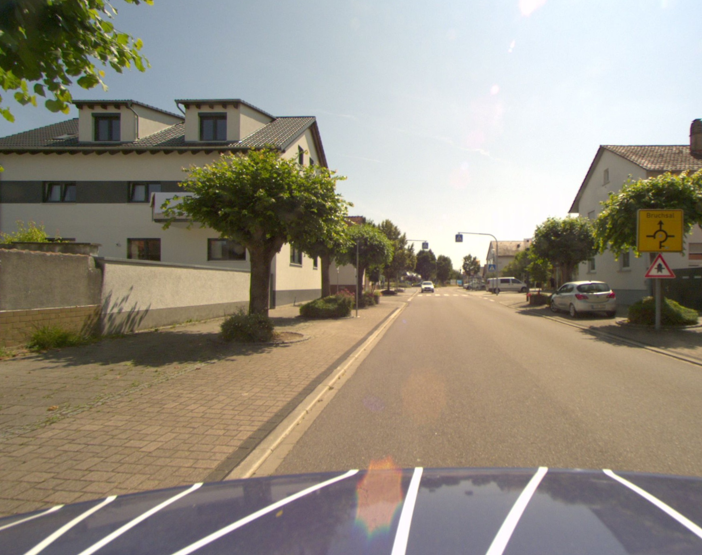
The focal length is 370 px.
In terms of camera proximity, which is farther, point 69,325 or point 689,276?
point 689,276

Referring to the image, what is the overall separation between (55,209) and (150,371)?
18.6 m

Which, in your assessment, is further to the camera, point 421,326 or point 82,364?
point 421,326

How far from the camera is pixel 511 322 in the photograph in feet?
41.3

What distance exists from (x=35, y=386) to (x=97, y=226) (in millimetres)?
17016

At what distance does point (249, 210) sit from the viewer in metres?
8.76

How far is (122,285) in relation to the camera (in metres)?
10.1

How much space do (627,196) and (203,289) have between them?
1378cm

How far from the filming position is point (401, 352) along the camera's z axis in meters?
8.56

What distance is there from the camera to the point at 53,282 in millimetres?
8513

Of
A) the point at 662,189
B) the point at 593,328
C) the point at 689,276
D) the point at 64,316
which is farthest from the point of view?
the point at 689,276

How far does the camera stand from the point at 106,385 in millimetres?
6245

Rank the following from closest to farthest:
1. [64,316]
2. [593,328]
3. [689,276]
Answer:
[64,316], [593,328], [689,276]

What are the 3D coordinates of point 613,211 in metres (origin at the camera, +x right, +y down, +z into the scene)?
(8.30, -2.09, 10.26)

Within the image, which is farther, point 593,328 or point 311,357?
point 593,328

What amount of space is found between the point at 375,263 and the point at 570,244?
10834mm

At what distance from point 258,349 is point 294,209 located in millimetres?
3335

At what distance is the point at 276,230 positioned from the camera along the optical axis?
30.8 feet

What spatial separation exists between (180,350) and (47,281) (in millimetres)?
2659

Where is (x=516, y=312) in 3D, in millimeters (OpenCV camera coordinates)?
(8586, 1766, 17606)

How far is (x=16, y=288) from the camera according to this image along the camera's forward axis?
7.88 metres

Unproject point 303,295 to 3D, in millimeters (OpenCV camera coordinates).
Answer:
(-2481, 1063, 22571)

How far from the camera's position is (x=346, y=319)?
48.4 ft
